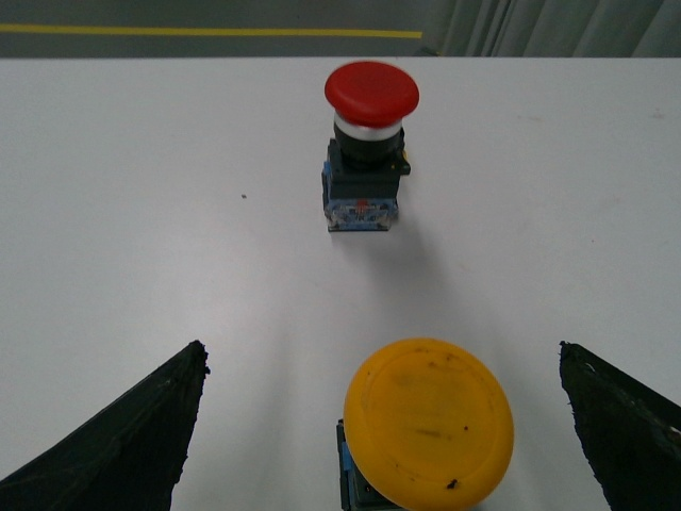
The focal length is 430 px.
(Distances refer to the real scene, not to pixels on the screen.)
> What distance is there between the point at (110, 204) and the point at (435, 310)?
17.2 centimetres
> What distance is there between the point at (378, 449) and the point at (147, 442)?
4.4 centimetres
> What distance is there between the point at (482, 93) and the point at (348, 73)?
17.2 centimetres
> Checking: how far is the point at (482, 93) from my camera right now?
29.9 centimetres
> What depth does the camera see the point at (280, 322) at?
18.4 centimetres
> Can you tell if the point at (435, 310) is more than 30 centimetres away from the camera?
no
